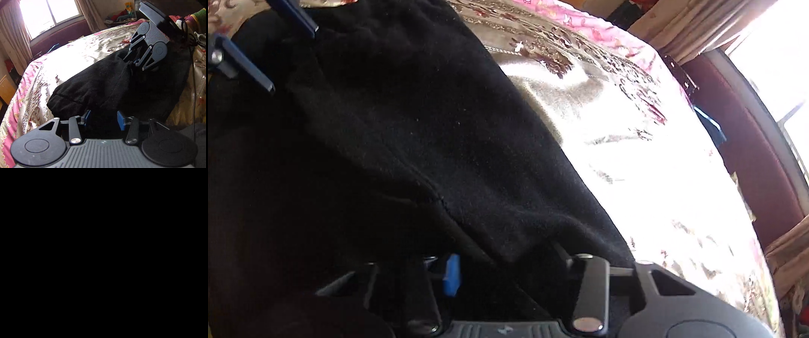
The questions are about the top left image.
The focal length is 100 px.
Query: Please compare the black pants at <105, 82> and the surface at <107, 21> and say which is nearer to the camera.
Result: The black pants at <105, 82> is the nearer one.
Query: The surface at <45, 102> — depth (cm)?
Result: I'd estimate 27.6 cm.
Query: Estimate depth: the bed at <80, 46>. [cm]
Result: That's 68.6 cm.
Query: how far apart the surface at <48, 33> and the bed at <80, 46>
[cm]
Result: 162.3 cm or so.
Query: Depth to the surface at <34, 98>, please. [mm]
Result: Around 330 mm.
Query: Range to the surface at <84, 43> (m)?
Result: 0.720 m.
